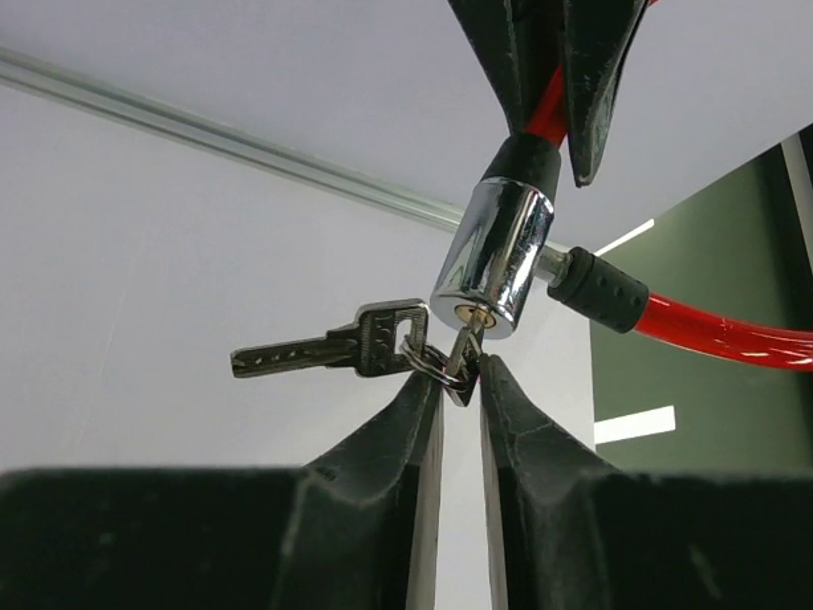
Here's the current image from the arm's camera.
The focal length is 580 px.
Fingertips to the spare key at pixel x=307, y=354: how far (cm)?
4.0 cm from the fingertips.
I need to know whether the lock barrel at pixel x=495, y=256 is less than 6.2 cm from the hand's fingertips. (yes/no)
yes
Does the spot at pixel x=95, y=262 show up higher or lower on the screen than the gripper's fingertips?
The spot at pixel x=95, y=262 is higher in the picture.
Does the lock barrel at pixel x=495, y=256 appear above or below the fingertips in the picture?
The lock barrel at pixel x=495, y=256 appears above the fingertips in the picture.
